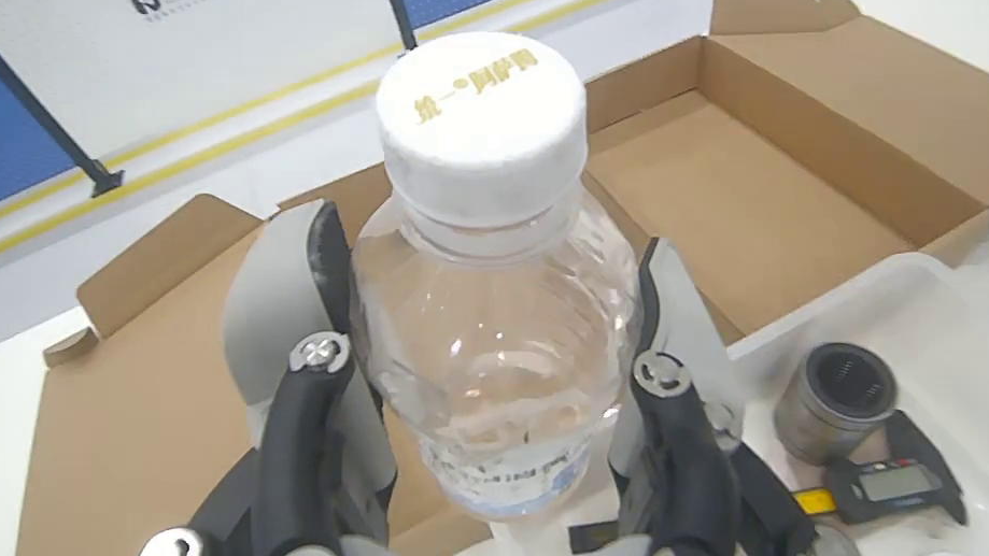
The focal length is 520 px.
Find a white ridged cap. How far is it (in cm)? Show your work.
Location: (483, 115)
Opposite edges: (381, 134), (584, 125)
Span in pixels = √((584 - 381)² + (134 - 125)²) = 203 px
True span ≈ 3.3 cm
Distance = focal length · true span / span in pixels = 520 · 3.3 / 203 = 8.5 cm
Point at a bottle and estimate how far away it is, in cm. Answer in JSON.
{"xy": [492, 278], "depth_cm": 10.0}
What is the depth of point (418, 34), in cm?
242.6
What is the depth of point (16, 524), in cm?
38.3
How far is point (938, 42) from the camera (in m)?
0.575
